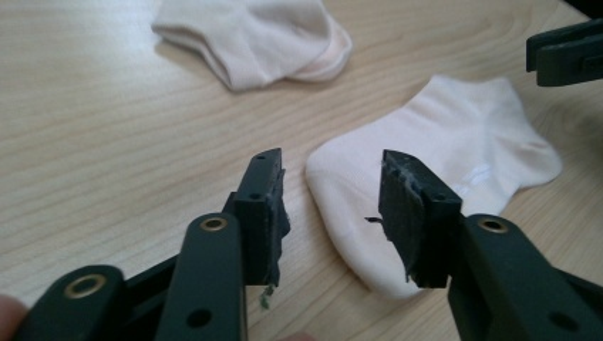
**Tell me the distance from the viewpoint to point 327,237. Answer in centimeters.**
It's about 13.2 centimeters away.

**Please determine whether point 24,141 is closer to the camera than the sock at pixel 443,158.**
yes

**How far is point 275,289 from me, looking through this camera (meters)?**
Maybe 0.115 meters.

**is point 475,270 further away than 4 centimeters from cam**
yes

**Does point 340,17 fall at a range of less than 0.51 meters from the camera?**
yes

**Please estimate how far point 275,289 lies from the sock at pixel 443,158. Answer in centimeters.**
Somewhere around 11.8 centimeters.

